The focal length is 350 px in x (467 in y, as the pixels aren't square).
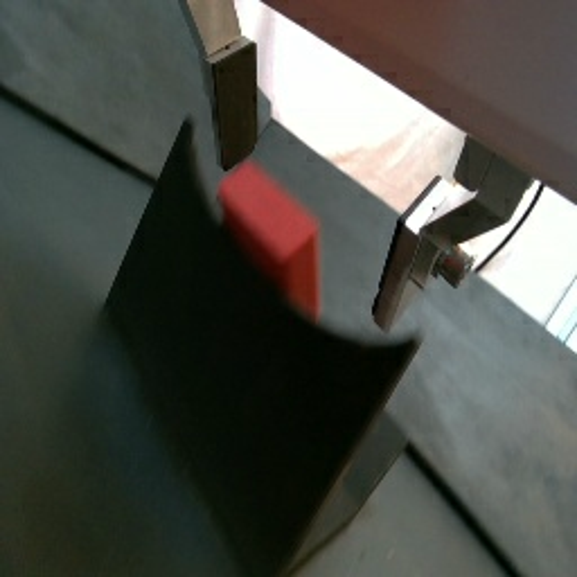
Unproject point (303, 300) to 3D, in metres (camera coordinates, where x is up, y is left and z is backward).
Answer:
(-0.003, -0.008, -0.127)

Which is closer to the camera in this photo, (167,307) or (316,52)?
(167,307)

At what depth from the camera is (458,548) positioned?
0.23 meters

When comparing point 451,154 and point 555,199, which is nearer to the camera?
point 555,199

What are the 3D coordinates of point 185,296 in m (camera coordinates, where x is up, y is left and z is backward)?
(-0.002, 0.038, -0.139)

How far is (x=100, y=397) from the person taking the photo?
0.400 ft

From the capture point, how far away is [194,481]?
123 millimetres

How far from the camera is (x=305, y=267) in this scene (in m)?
0.12

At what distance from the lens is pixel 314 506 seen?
10.2 centimetres

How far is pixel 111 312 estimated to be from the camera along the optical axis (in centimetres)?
16.3

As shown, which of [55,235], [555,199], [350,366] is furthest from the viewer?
[555,199]

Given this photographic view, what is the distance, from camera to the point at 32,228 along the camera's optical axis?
0.559ft

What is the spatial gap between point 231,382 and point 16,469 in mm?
61

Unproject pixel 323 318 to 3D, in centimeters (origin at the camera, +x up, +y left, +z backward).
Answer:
(-2.2, -4.3, -36.5)

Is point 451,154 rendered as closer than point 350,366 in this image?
No

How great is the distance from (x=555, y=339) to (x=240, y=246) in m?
0.38

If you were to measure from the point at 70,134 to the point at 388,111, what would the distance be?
1.541 ft

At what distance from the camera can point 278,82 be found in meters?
0.71

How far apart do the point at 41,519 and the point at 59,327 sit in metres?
0.07

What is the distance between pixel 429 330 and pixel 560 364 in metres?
0.12

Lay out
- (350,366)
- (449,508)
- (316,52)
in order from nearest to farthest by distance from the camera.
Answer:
(350,366)
(449,508)
(316,52)

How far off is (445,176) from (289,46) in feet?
1.28

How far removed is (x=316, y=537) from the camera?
5.15 inches
